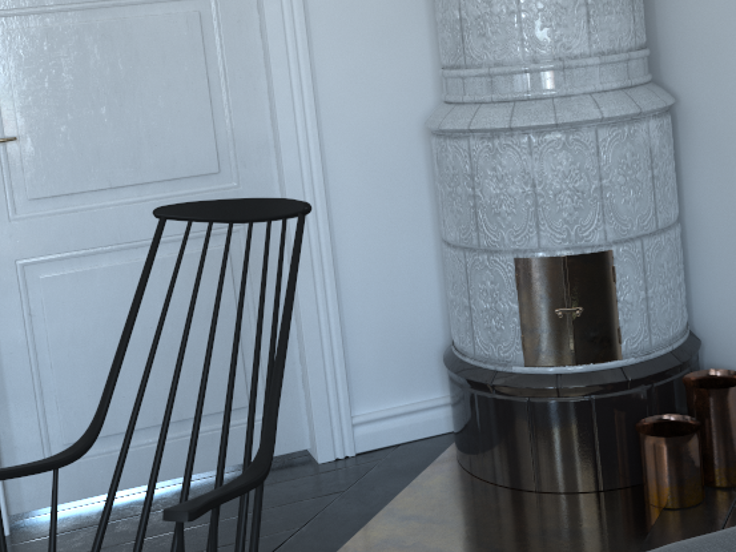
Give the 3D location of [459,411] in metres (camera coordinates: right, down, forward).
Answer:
(0.27, 0.40, 3.50)

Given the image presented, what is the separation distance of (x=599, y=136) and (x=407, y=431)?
123 centimetres

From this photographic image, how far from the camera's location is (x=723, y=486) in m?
3.20

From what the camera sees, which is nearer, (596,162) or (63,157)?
(596,162)

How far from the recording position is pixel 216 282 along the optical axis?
3628 millimetres

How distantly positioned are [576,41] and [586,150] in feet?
0.97

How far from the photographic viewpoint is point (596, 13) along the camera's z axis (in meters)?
3.10

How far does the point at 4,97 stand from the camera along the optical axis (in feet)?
11.0

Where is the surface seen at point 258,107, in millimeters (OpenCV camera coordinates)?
(-335, -519, 3574)

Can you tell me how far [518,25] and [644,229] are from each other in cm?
66

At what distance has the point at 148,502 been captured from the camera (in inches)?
94.2

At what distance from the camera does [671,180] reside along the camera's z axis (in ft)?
10.8

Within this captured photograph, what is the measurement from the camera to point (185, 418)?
12.1 ft

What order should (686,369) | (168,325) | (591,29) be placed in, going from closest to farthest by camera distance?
(591,29), (686,369), (168,325)

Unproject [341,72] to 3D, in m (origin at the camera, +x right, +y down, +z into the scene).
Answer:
(-0.08, -0.63, 3.58)

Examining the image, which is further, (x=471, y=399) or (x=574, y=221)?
(x=471, y=399)

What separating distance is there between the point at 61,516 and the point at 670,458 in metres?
1.77

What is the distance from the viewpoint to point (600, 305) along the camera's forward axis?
10.5ft

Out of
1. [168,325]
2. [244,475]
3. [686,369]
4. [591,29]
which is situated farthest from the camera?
[168,325]

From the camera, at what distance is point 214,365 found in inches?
145

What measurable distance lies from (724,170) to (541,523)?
1.07 m

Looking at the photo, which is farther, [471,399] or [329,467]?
[329,467]

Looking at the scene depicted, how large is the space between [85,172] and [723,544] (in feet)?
7.35
